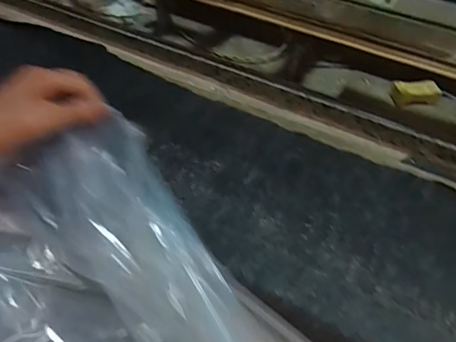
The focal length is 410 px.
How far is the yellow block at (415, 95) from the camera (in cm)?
47.0
